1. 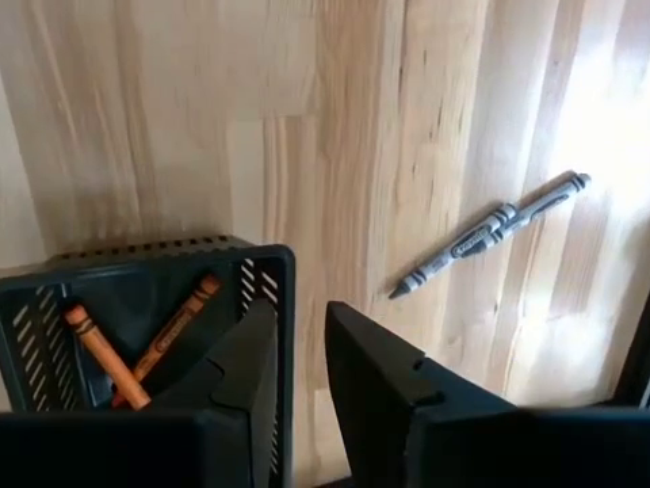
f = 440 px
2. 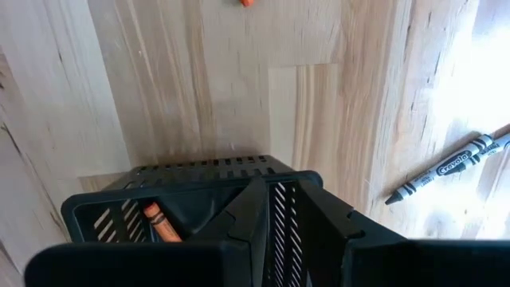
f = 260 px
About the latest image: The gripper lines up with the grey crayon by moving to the right.
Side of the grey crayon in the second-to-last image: right.
